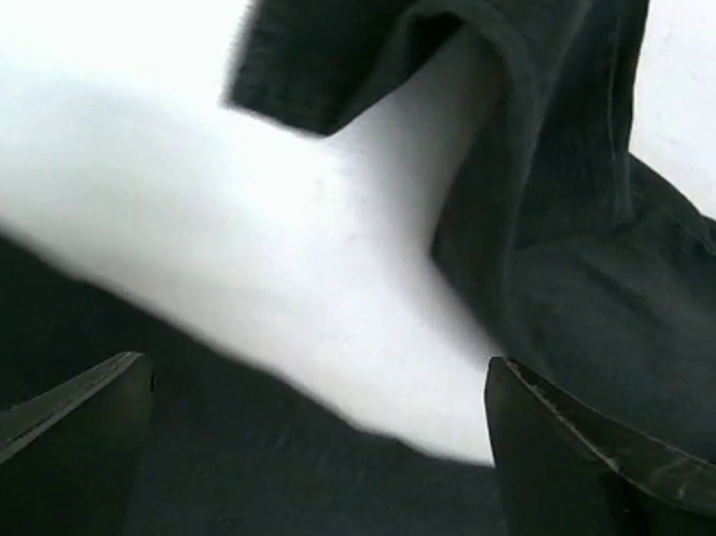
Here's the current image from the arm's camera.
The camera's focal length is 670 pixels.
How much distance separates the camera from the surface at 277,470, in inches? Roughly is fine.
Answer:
Estimated at 14 in.
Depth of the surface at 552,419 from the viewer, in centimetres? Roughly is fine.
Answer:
Depth: 10 cm.
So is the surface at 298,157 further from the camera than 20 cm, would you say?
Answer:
yes
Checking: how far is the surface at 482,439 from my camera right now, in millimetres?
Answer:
Its depth is about 405 mm.
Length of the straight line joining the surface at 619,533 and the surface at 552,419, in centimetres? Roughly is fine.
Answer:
I'd say 3 cm.
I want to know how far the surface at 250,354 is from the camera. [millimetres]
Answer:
Depth: 343 mm.
